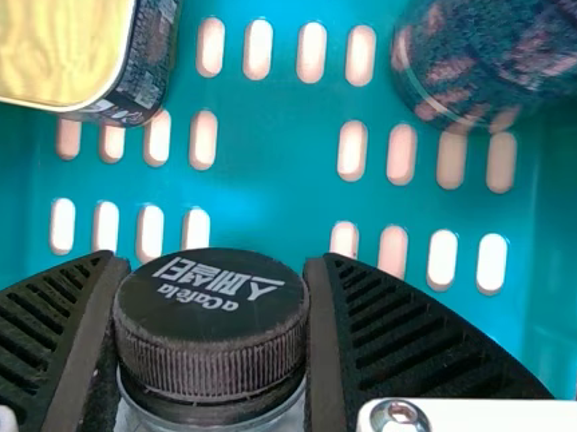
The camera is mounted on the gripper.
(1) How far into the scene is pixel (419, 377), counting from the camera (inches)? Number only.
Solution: 3.3
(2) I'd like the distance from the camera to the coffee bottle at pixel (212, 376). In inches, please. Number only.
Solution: 3.7
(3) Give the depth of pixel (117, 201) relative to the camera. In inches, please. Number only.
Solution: 7.7
